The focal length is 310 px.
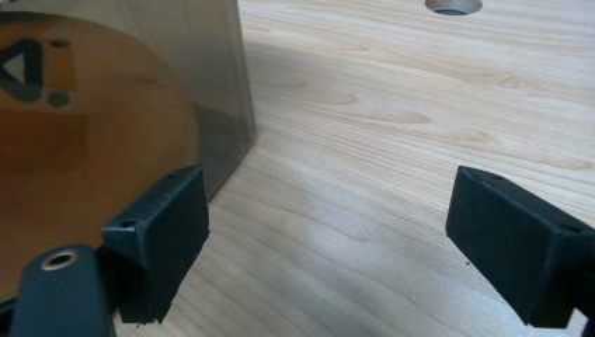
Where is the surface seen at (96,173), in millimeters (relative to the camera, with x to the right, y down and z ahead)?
(-70, 1, 106)

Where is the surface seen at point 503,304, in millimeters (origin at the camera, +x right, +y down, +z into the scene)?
(85, 55, 124)

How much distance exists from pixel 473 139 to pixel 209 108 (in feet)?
0.495

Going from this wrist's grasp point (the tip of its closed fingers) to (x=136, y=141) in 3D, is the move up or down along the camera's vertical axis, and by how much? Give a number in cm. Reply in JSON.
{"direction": "up", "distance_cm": 1.9}

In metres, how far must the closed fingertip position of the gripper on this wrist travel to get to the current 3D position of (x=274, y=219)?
0.055

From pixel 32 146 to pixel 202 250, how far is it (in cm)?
8.5

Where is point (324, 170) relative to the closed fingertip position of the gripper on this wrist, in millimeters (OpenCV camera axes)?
(7, -8, 64)

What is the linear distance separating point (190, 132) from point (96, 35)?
5.3 centimetres

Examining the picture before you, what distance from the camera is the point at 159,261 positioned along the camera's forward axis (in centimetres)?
6.9

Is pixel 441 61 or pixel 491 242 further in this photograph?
pixel 441 61

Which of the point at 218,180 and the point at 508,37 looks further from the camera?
the point at 508,37

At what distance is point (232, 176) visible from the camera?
0.594 feet

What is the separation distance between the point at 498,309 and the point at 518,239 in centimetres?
7.3

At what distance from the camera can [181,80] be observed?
127 mm

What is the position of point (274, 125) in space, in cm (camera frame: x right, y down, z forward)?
(-1.5, -2.9, 20.5)

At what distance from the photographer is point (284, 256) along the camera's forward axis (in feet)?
0.481

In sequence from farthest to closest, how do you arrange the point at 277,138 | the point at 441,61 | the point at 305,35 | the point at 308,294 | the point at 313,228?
the point at 305,35, the point at 441,61, the point at 277,138, the point at 313,228, the point at 308,294

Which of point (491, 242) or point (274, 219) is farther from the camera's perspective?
point (274, 219)

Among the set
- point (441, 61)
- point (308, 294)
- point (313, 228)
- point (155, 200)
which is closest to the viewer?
point (155, 200)

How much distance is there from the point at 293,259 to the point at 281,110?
0.109 m

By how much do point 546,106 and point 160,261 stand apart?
0.233 m

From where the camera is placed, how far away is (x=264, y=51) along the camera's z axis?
10.34 inches

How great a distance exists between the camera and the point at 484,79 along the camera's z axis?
0.212 meters

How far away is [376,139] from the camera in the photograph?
0.615ft

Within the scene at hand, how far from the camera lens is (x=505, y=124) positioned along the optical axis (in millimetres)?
185

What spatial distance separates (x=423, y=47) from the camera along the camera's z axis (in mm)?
245

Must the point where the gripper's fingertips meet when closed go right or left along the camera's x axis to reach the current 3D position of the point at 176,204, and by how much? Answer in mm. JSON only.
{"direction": "left", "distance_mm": 40}
